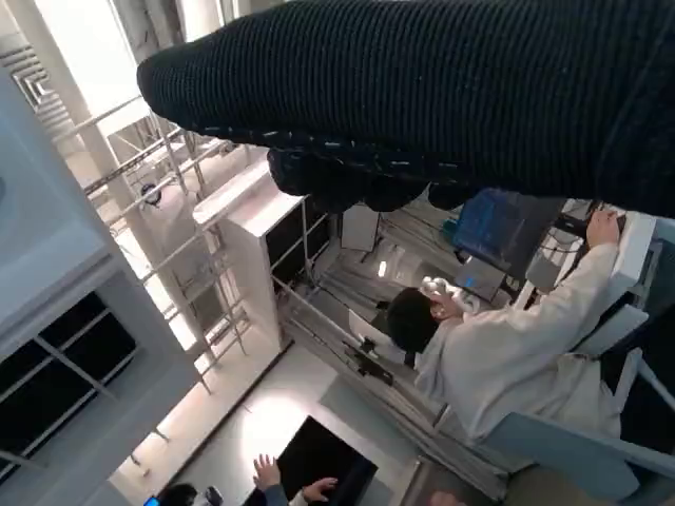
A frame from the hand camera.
<question>Does the camera see the surface at column 250, row 61 from a shorter distance than the surface at column 645, row 54?
Options: Yes | No</question>
<answer>No</answer>
<question>Find the depth of the surface at column 415, row 99.
Options: 0.009 m | 0.062 m | 0.033 m | 0.017 m</question>
<answer>0.062 m</answer>
<question>In this picture, how far from the camera is the surface at column 538, row 120?
Options: 0.057 m | 0.029 m</question>
<answer>0.057 m</answer>
<question>Now find how far the surface at column 538, row 120 is from the surface at column 306, row 46.
Options: 0.022 m | 0.037 m</question>
<answer>0.037 m</answer>
<question>Under 0.03 m from the camera, the surface at column 368, row 75?
Options: Yes | No</question>
<answer>No</answer>
<question>How far does the camera sit from the surface at column 306, row 46?
Options: 0.382 m | 0.068 m | 0.215 m | 0.120 m</question>
<answer>0.068 m</answer>
